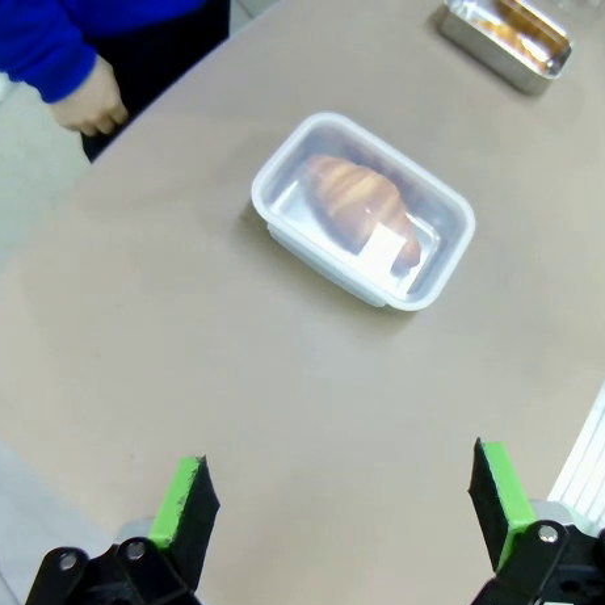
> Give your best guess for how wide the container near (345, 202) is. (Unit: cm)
about 13.8 cm
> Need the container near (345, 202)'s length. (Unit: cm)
about 19.8 cm
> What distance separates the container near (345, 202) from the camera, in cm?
about 43.8 cm
